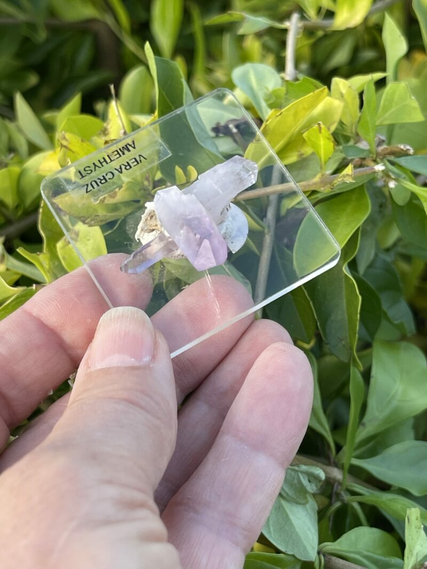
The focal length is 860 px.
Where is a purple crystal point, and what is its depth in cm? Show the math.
Location: (190, 228)
Opposite edges: (161, 190), (219, 264)
Apparent size = sqrt((219 - 161)**2 + (264 - 190)**2) = 94 px
Physical size ~ 2.3 cm
Depth = focal length * physical size / apparent size = 860 * 2.3 / 94 = 21.0 cm
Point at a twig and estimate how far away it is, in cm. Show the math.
Location: (306, 184)
Opposite edges: (235, 198), (383, 168)
Apparent size = sqrt((383 - 235)**2 + (198 - 168)**2) = 151 px
Physical size ~ 4.0 cm
Depth = focal length * physical size / apparent size = 860 * 4.0 / 151 = 22.8 cm
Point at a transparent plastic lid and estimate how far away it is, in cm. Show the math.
Location: (182, 163)
Opposite edges: (60, 170), (338, 257)
Apparent size = sqrt((338 - 60)**2 + (257 - 170)**2) = 291 px
Physical size ~ 7.7 cm
Depth = focal length * physical size / apparent size = 860 * 7.7 / 291 = 22.8 cm
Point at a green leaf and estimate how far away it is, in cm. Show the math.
Location: (338, 305)
Opposite edges: (339, 358), (348, 241)
Apparent size = sqrt((348 - 339)**2 + (358 - 241)**2) = 117 px
Physical size ~ 3.1 cm
Depth = focal length * physical size / apparent size = 860 * 3.1 / 117 = 22.8 cm
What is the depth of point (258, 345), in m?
0.22
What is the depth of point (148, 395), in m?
0.19
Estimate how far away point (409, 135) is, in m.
0.25
